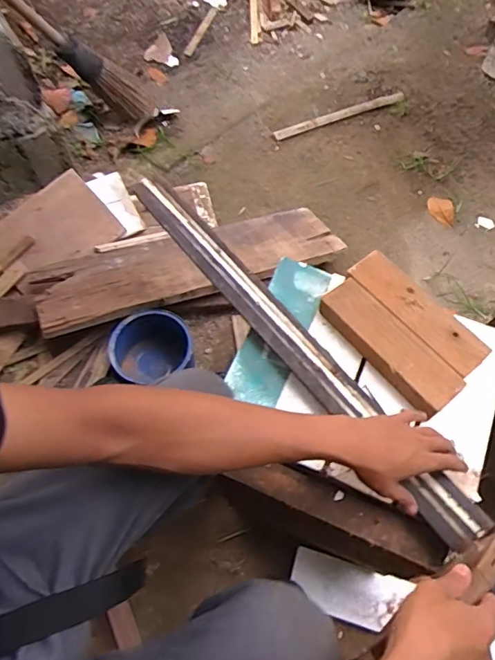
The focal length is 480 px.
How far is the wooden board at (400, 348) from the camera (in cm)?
62.8
